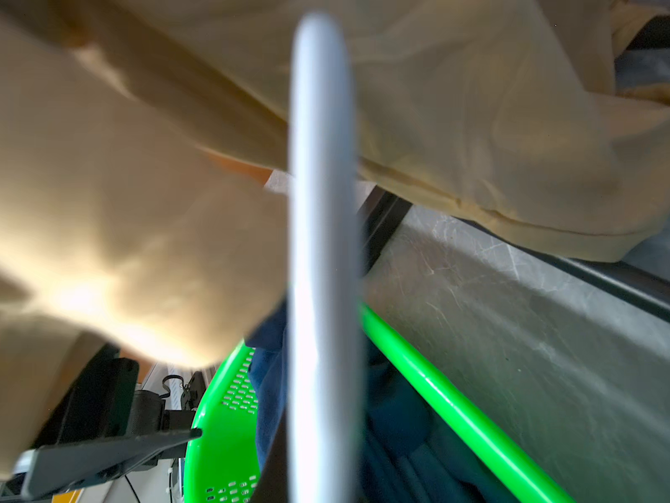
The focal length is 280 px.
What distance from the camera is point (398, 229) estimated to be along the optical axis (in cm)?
33.6

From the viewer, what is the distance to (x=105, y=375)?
0.192 meters

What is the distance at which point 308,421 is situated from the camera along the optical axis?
7.3 cm

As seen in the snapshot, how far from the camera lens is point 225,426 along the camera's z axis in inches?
12.54

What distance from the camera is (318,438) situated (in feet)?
0.234

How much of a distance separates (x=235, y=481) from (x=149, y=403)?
0.687 feet

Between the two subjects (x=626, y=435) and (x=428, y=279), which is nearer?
(x=626, y=435)

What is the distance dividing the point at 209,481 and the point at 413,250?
1.027ft

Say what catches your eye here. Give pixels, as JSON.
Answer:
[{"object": "blurred pale bar", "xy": [323, 218]}]

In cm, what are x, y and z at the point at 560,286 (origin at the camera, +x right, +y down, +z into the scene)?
(16.4, 2.3, 22.4)

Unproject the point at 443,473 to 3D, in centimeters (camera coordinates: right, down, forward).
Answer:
(6.2, 12.0, 17.4)

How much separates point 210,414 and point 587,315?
0.354 metres

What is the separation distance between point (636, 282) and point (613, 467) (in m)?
0.101

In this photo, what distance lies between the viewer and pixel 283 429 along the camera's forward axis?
7.5cm

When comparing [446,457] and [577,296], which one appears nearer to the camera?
[446,457]

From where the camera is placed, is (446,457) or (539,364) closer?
(446,457)

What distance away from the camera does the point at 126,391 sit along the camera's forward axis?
0.200 m

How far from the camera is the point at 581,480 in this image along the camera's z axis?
188 mm
